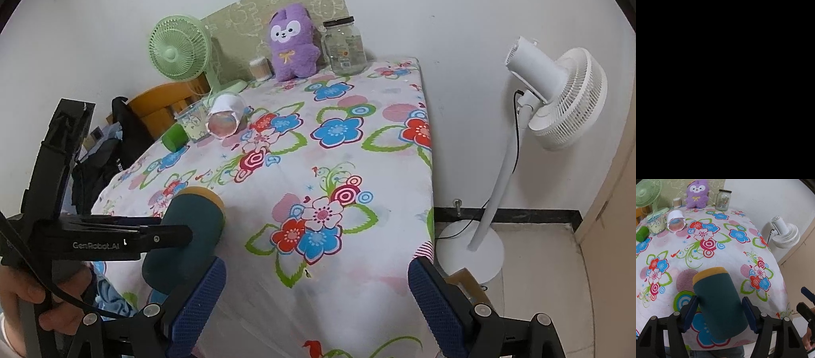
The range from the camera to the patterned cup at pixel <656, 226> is 7.8 inches.
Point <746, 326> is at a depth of 3.9 inches.
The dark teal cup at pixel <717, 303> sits 4.2 inches from the camera.
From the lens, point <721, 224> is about 12.6 inches away.
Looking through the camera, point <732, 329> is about 3.6 inches away.
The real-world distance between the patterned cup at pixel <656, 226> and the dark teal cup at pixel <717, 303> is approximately 12.5 inches.
